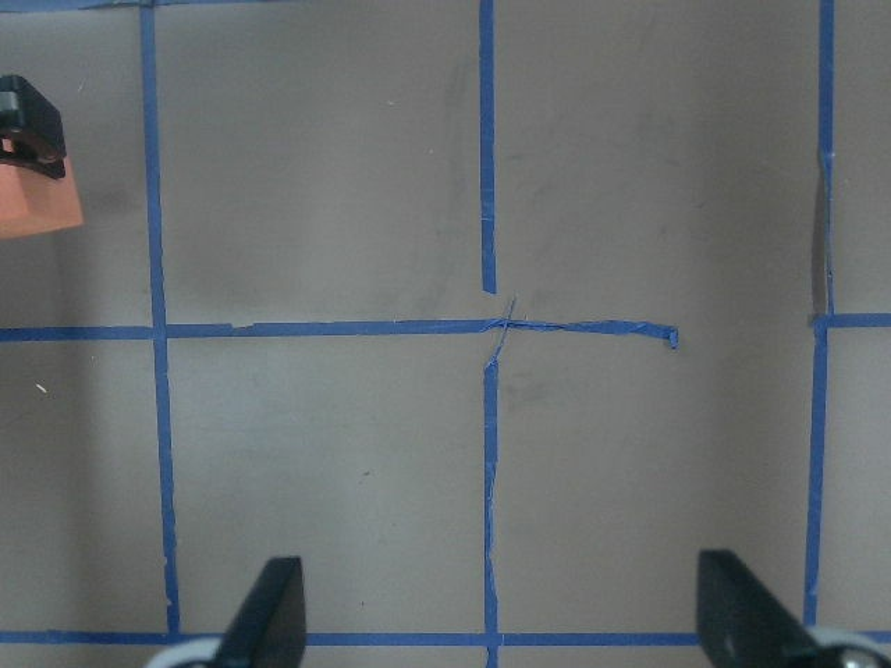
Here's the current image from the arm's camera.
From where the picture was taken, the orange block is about 37.6 cm away.
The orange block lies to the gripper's left.
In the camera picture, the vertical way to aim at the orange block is up.
